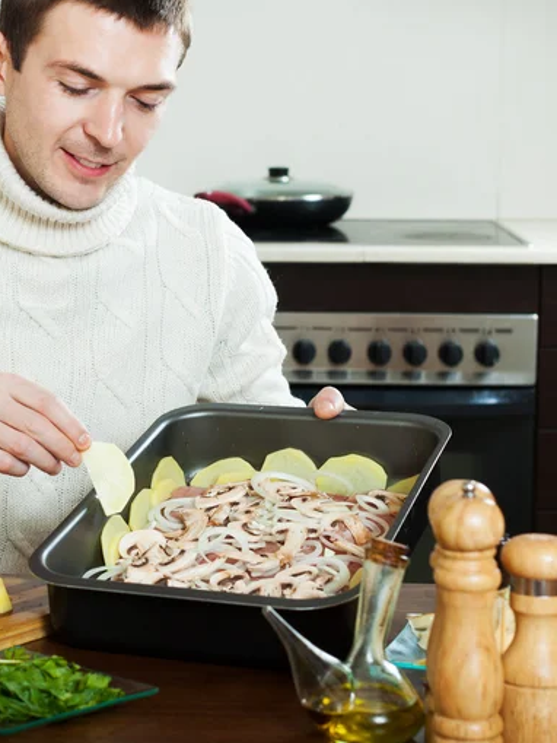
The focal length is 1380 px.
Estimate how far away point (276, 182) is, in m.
3.111
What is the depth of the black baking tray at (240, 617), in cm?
115.2
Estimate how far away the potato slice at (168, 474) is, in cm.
139.3
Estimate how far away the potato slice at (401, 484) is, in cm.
138.0
